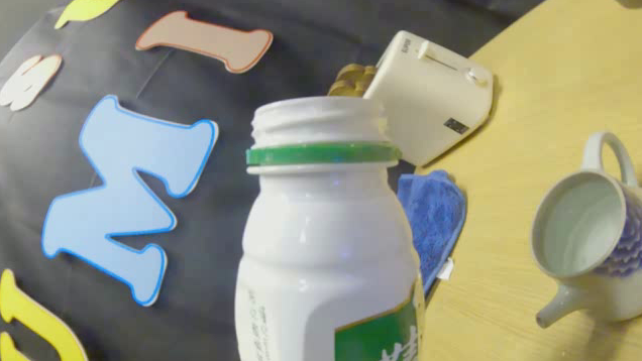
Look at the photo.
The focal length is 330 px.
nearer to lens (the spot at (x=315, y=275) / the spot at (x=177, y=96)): The spot at (x=315, y=275)
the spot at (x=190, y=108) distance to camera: 0.611 meters
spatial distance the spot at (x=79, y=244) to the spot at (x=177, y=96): 0.400 meters
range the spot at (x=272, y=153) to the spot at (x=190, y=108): 0.611 meters
